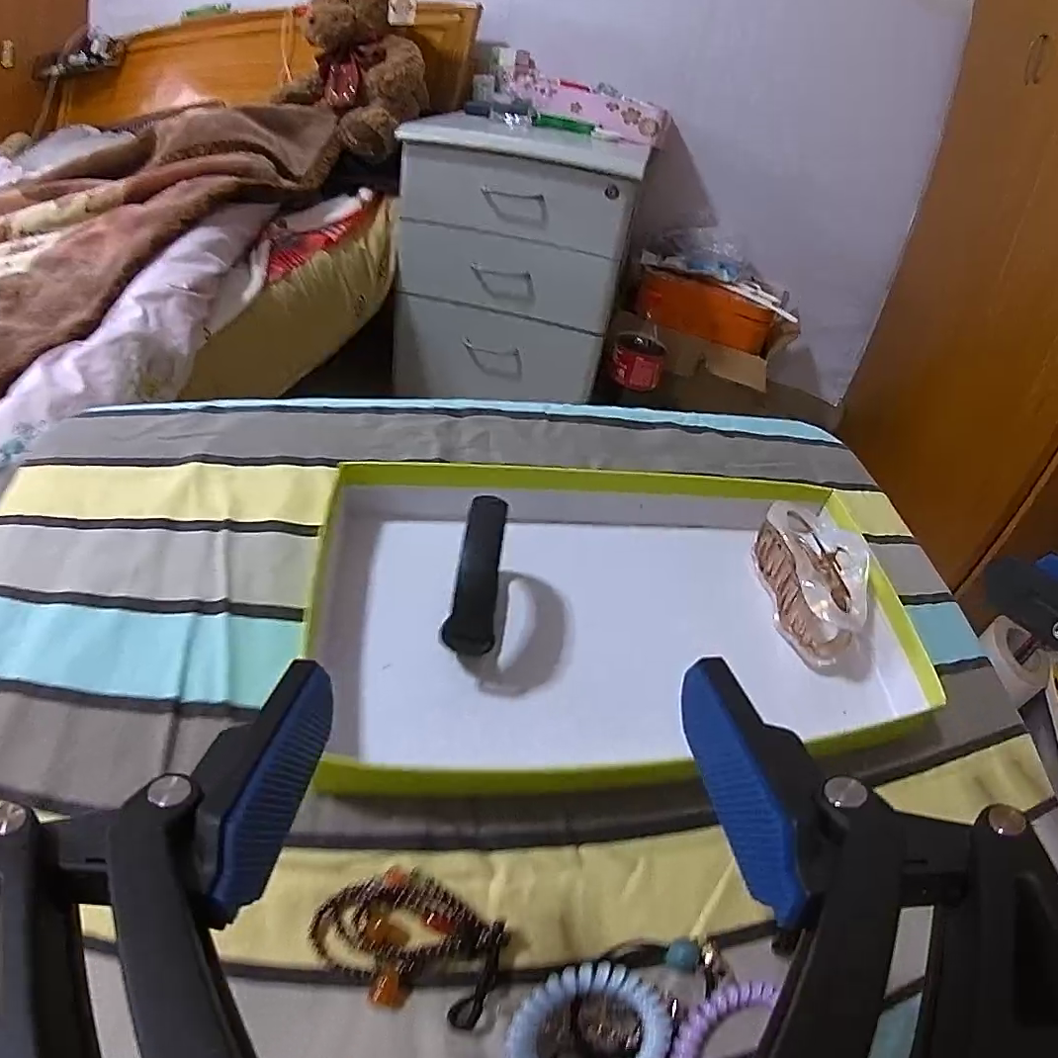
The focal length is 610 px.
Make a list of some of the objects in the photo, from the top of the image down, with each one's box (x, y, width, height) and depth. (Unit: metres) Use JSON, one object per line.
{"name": "pink floral box", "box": [530, 75, 141, 72], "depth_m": 0.993}
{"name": "gray drawer cabinet", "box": [395, 114, 255, 288], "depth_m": 0.933}
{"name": "orange storage box", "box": [635, 270, 141, 85], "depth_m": 1.143}
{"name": "brown beaded bracelet", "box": [309, 868, 199, 162], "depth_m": 0.162}

